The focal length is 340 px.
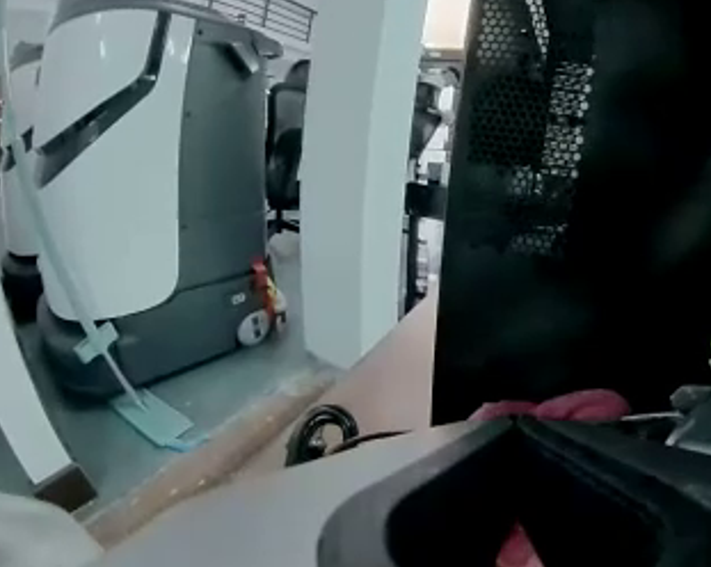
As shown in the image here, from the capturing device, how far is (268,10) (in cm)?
584.8

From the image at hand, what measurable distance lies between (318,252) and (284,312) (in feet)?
1.24

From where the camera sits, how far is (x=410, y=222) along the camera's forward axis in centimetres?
155.4

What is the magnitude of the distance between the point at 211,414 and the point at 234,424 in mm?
80

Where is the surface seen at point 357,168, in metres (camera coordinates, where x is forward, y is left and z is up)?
(0.945, 0.005, 0.310)

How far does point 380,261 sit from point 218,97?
69.3 centimetres

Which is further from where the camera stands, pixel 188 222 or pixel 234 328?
pixel 234 328

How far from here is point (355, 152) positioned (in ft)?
3.07

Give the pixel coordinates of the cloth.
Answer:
(556, 410)

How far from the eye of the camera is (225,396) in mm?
1109

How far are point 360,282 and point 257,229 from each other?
1.453 feet

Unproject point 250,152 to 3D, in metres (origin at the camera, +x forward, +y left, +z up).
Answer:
(1.153, 0.360, 0.411)

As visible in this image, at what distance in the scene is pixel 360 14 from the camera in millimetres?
816

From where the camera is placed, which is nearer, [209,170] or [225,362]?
[209,170]

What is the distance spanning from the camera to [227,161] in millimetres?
1100

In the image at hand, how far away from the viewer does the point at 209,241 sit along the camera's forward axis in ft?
3.70

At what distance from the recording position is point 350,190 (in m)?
0.98
